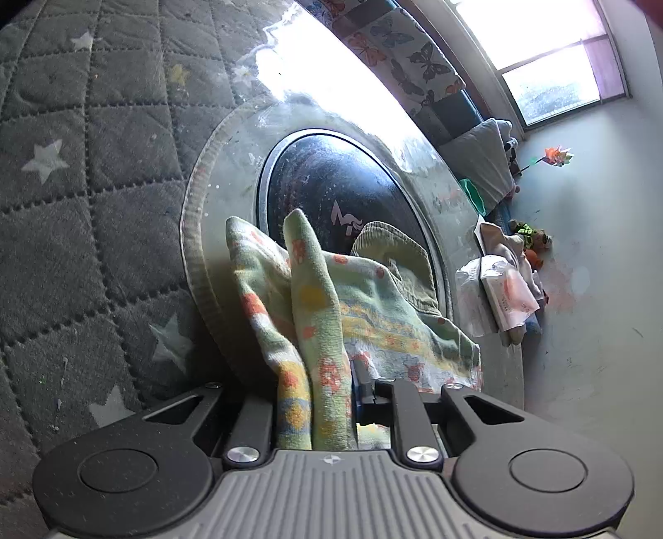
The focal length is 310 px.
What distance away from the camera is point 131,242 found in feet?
0.376

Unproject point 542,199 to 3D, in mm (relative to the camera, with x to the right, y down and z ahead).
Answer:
(1624, -713, 1914)

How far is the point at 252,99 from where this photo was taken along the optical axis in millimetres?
193

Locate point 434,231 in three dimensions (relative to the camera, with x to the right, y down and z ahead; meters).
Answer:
(0.128, -0.076, 0.373)

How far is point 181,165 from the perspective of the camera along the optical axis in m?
0.141

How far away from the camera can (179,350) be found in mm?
121

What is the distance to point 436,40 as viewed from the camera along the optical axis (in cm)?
143.0

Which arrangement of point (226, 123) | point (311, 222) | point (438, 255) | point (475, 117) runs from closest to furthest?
1. point (226, 123)
2. point (311, 222)
3. point (438, 255)
4. point (475, 117)

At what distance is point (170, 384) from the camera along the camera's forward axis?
114 millimetres

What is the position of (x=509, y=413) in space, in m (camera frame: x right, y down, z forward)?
(0.050, 0.034, 0.072)

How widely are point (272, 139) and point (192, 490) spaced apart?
214 millimetres

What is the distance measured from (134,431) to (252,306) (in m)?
0.065

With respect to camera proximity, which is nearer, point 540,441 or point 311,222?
point 540,441

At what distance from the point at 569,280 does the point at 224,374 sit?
2117 millimetres

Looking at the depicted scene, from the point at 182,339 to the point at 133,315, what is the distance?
0.025 metres

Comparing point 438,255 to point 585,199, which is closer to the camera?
point 438,255

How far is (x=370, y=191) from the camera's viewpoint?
0.926 feet

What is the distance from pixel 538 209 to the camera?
191.6cm

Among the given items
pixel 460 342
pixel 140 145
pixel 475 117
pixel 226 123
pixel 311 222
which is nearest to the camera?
pixel 140 145

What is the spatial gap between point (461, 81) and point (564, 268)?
4.407 ft

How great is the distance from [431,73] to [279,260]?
1.767 meters

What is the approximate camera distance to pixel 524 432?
61mm

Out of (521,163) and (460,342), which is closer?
(460,342)
